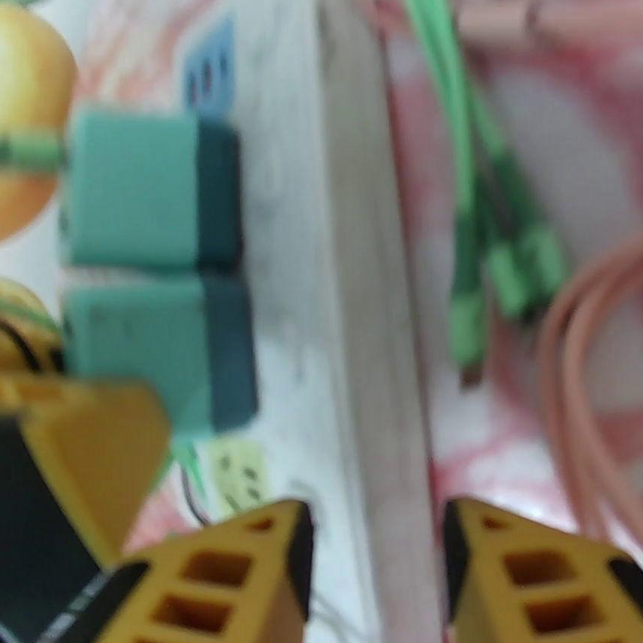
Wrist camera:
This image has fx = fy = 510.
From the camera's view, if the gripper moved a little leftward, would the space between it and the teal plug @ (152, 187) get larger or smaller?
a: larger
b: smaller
b
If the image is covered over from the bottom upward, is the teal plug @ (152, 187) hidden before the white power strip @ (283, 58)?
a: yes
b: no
a
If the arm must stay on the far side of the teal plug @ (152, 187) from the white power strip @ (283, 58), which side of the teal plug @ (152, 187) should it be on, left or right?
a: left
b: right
a
